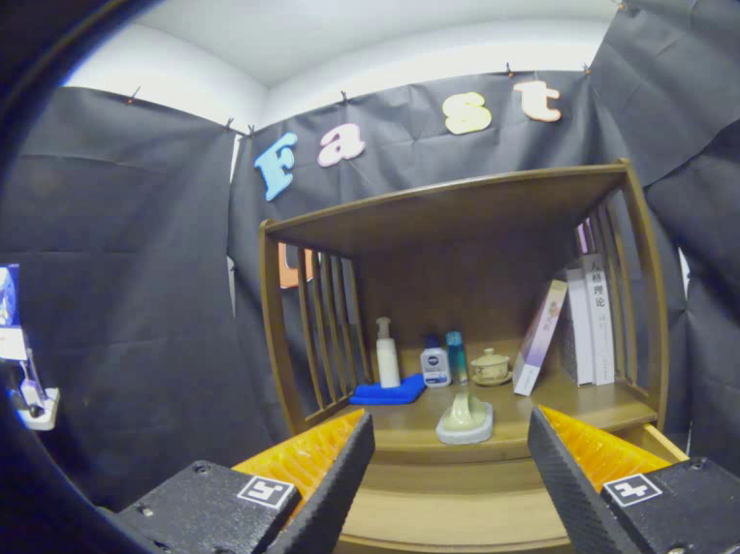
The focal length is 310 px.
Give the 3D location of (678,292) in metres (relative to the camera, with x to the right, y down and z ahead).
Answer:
(1.006, 0.048, 0.655)

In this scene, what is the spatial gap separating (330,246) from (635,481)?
639 millimetres

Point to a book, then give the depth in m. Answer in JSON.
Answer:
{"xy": [541, 337], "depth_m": 0.463}

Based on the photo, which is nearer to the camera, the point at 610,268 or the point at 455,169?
the point at 610,268

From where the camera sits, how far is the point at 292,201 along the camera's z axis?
4.349 feet

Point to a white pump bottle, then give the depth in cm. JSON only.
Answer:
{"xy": [387, 353], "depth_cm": 69.1}

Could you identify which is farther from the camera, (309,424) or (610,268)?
(309,424)

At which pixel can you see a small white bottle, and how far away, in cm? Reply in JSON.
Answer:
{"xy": [435, 363], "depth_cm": 65.4}

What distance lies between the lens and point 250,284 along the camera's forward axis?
129.2 centimetres

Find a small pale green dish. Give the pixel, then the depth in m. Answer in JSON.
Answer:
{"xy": [465, 421], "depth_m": 0.344}

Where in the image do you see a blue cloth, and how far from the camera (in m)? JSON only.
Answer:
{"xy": [390, 392], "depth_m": 0.587}

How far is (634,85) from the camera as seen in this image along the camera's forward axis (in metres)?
0.598

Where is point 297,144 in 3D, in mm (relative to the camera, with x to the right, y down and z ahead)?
(-404, -739, 1394)

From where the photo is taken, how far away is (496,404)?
0.464 m

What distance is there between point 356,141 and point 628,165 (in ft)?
3.955

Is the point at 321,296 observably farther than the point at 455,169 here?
No

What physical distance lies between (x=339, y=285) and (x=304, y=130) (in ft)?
3.809

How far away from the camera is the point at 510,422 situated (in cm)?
37.0

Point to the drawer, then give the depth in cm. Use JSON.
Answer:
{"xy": [447, 517], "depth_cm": 28.3}

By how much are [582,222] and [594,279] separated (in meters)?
0.184

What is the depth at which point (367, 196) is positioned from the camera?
1.223m

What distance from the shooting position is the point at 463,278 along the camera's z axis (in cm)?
69.0

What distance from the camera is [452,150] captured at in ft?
3.750
